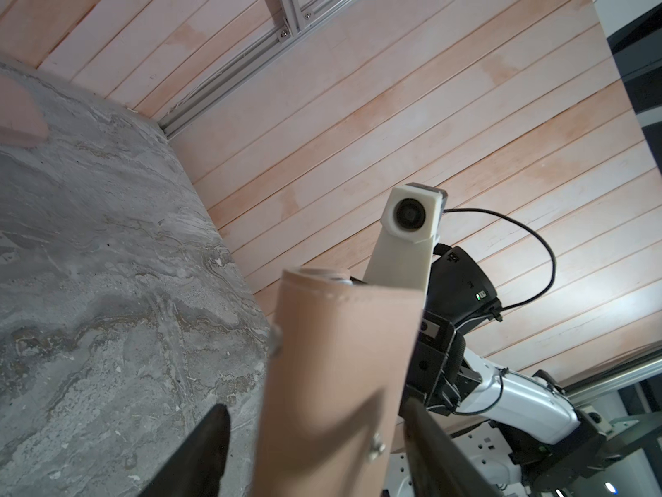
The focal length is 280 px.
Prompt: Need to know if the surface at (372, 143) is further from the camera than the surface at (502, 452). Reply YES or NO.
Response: YES

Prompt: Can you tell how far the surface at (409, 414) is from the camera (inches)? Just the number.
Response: 3.4

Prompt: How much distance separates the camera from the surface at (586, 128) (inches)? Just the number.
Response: 25.8

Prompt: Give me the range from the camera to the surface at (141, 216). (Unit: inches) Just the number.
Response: 16.6

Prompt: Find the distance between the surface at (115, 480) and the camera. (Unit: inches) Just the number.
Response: 9.2

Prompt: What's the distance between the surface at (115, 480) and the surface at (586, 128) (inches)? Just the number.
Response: 38.5

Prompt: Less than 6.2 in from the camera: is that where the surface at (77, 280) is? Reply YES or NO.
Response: NO

